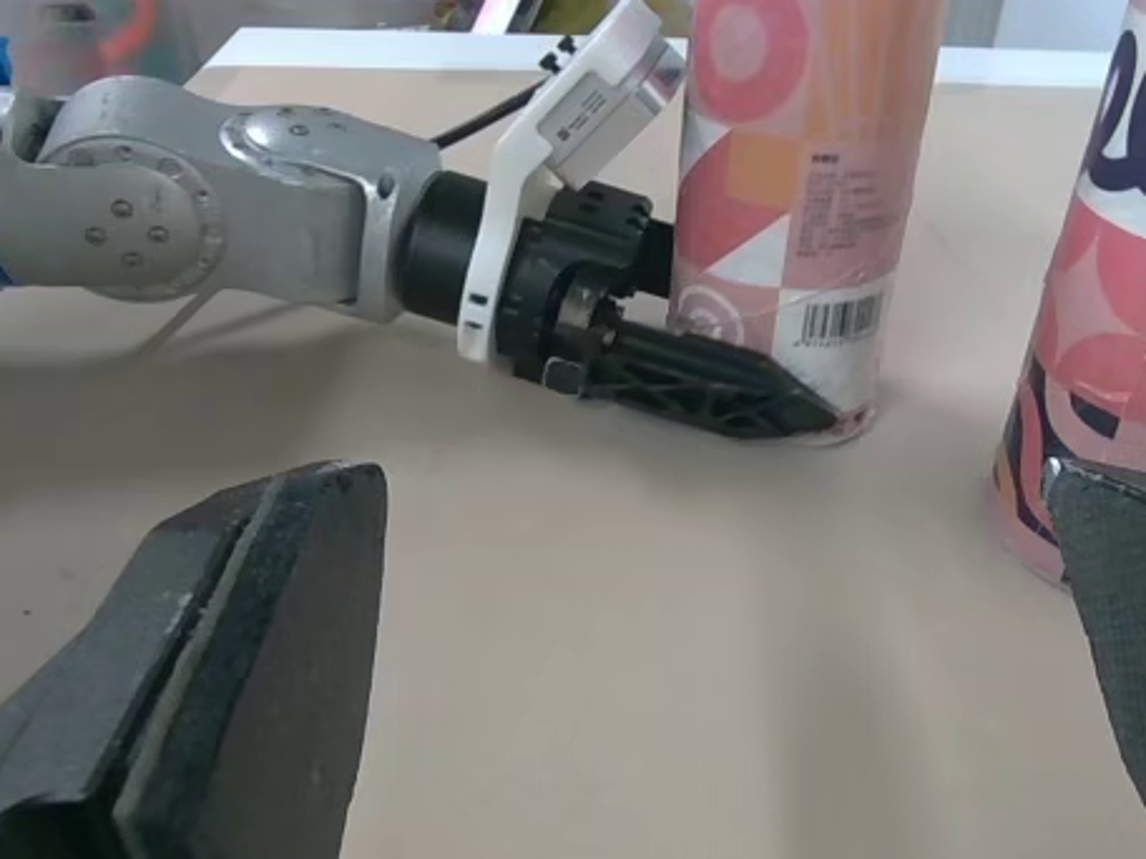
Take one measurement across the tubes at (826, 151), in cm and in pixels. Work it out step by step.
Physical size ≈ 6.2 cm
Edges: (683, 127), (916, 166)
Size in pixels = √((916 - 683)² + (166 - 127)²) = 236 px
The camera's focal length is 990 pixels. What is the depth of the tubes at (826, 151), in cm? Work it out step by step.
Distance from the camera = focal length × physical size / size in pixels = 990 × 6.2 / 236 = 26.0 cm
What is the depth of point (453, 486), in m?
0.278
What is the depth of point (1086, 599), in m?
0.096
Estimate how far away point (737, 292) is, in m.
0.276
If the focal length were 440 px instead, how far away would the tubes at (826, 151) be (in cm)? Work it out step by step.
Distance from the camera = focal length × physical size / size in pixels = 440 × 6.2 / 236 = 11.6 cm
